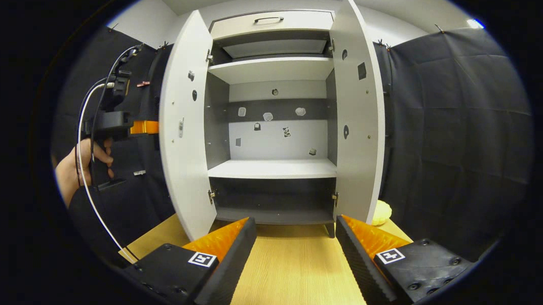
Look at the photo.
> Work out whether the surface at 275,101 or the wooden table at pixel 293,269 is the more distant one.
The surface at 275,101
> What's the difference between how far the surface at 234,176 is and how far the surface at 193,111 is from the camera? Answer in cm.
Approx. 5.3 centimeters
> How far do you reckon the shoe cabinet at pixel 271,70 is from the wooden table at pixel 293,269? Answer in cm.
Approx. 41.4 centimeters
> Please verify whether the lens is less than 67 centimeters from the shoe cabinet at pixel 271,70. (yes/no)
Yes
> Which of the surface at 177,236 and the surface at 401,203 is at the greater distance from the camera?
The surface at 401,203
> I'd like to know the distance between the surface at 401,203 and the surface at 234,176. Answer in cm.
Approx. 54.9 centimeters
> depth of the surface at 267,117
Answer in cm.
Approx. 37.9 centimeters
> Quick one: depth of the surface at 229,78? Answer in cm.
Approx. 33.1 centimeters
